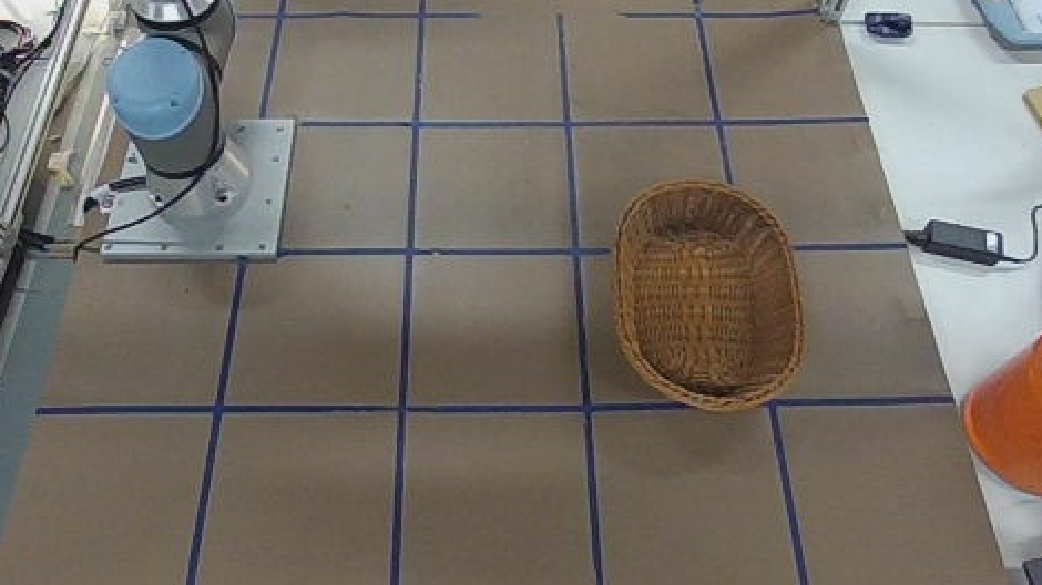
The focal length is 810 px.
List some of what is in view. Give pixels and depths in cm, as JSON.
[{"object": "black power brick", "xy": [936, 235], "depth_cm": 126.6}, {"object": "small blue device", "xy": [883, 23], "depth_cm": 149.6}, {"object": "woven wicker basket", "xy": [708, 273], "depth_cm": 114.1}]
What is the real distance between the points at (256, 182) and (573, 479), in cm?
63.7
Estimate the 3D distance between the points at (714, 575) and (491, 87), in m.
0.82
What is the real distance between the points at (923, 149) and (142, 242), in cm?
125.7
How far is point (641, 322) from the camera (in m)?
1.10
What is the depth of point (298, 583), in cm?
95.8
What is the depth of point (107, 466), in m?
1.03
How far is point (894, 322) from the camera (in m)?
1.12
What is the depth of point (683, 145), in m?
1.27
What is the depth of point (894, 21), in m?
1.50
